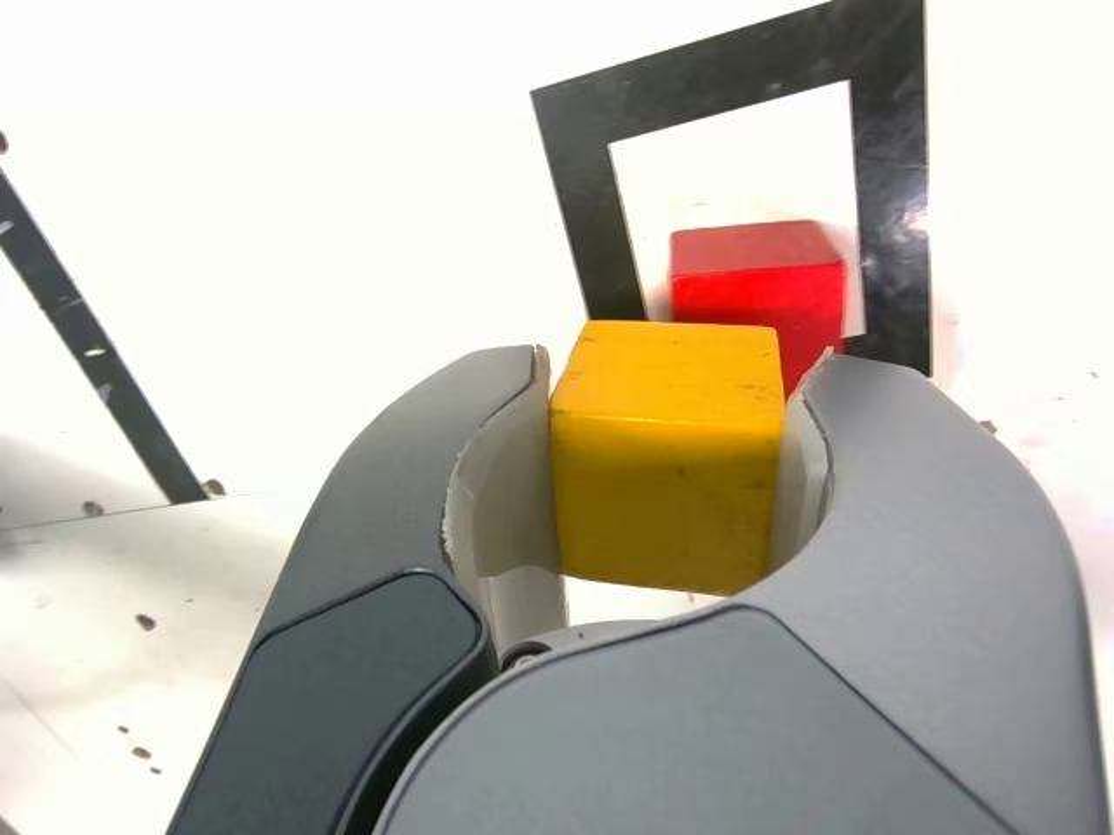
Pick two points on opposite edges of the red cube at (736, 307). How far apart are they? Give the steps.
Physical size ≈ 4.1 cm
Opposite edges: (669, 307), (846, 307)
Apparent size = 846 - 669 = 177 px
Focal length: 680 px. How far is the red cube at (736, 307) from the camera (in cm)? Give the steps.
Distance from the camera = focal length × physical size / apparent size = 680 × 4.1 / 177 = 15.8 cm
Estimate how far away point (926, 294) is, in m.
0.192
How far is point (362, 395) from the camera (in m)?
0.238
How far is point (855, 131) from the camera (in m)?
0.174
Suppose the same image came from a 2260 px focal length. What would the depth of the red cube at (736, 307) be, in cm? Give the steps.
Distance from the camera = focal length × physical size / apparent size = 2260 × 4.1 / 177 = 52.4 cm
